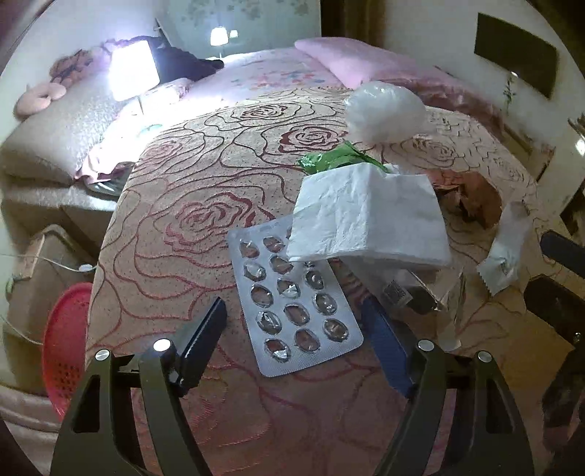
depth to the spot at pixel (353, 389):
95 millimeters.
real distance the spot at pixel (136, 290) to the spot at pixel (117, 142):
884 millimeters.
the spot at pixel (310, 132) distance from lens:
225 millimeters.
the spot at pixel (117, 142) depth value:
625 millimeters.
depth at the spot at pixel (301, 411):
90 millimeters.
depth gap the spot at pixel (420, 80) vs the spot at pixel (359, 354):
443 millimeters.
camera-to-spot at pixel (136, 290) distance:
127 millimeters.
